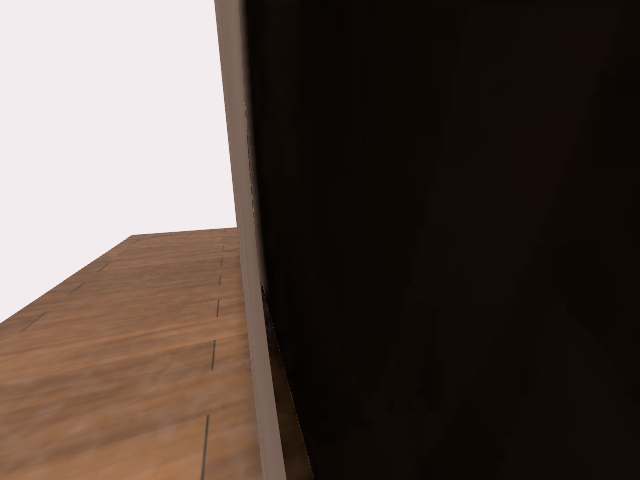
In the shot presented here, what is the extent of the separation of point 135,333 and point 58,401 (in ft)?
0.74

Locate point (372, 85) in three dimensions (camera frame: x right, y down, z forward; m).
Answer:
(0.030, -0.089, 0.138)

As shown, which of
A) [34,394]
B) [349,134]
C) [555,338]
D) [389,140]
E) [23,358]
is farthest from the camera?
[23,358]

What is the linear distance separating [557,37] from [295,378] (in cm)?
53.7

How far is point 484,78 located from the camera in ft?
0.26

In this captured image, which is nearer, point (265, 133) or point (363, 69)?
point (363, 69)

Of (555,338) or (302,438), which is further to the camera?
(302,438)

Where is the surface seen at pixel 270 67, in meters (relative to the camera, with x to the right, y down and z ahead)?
(-0.086, -0.298, 0.416)

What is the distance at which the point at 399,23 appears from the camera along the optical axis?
11.3 centimetres

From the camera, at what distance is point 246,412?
500mm

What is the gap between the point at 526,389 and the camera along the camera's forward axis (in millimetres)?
76

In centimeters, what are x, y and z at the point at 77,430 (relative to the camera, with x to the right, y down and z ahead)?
(-46.9, 36.9, 46.6)

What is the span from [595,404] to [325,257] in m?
0.19

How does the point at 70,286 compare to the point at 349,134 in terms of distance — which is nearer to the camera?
the point at 349,134

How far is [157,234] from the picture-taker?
6.059 feet

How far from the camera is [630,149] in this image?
52 mm

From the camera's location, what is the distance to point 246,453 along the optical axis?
0.43 meters

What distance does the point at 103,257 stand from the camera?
1369 millimetres

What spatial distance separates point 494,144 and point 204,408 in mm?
652

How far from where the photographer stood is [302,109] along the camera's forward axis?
0.876ft

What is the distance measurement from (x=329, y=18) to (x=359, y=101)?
87mm

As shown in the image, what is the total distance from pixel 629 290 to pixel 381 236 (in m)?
0.10

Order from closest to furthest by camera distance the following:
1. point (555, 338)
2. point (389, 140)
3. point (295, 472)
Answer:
point (555, 338) < point (389, 140) < point (295, 472)
